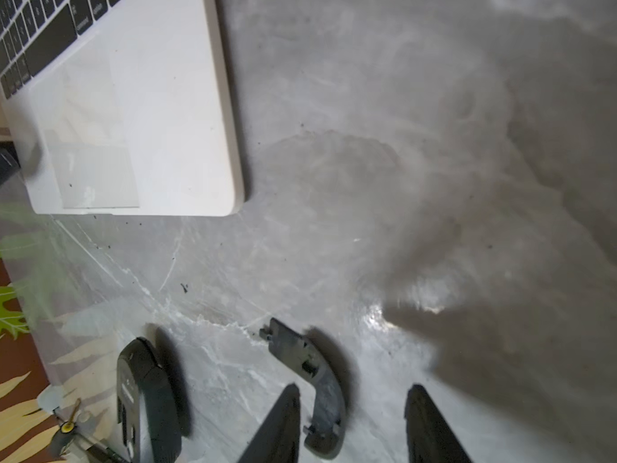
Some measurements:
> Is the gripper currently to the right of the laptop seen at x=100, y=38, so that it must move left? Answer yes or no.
yes
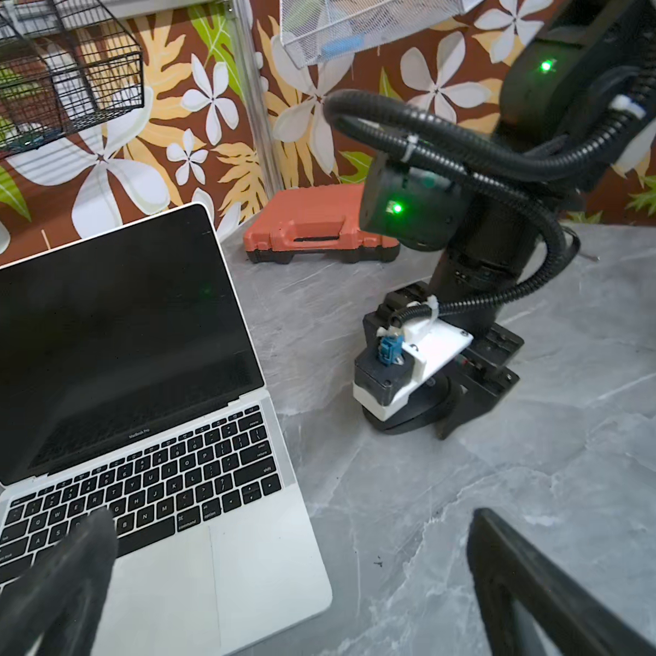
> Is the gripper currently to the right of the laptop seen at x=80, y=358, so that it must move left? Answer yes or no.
yes
